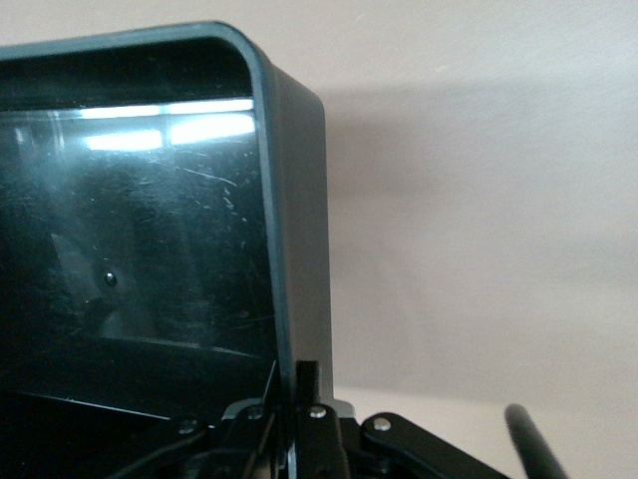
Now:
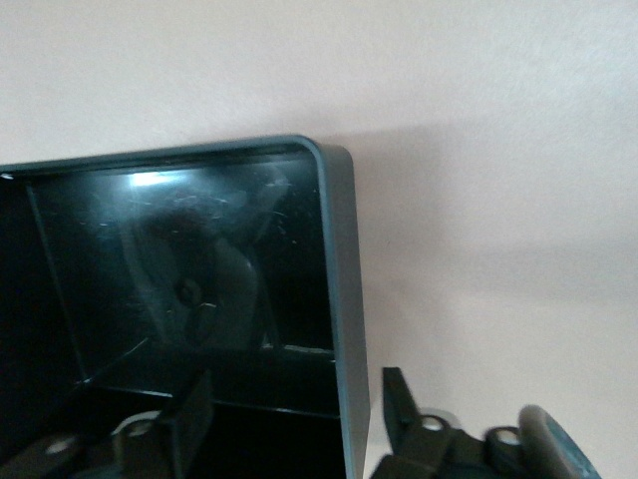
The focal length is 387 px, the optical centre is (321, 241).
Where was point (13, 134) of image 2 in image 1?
out of view
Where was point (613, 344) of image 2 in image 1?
[350, 323]
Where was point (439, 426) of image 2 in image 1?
on the gripper
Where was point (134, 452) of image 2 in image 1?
on the gripper
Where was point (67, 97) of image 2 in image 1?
out of view
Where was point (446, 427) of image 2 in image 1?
on the gripper
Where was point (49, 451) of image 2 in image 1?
on the gripper
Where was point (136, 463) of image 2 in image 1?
on the gripper
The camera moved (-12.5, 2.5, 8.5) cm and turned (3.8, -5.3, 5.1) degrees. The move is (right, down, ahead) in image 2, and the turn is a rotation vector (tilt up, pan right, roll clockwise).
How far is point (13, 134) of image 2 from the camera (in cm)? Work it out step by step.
Match in image 1: out of view, so can't triangulate
Depth by eye ≈ 33.6 cm
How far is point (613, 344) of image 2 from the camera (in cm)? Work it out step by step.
Match in image 1: (350, 323)
Lens distortion: small
Without the rotation = (350, 323) rotated by (-3.8, 5.3, -5.1) degrees = (396, 347)
Parallax in x = 396 − 613 = -217 px
Pixels from centre = 396 − 321 = 75 px
Depth = (focal length × move right − pixels from centre × move ahead) ÷ parallax = (387 × (-12.5) − 75 × 8.5) ÷ (-217) = (-4837.5 − 637.5) ÷ (-217) = -5475 ÷ (-217) = 25.2 cm
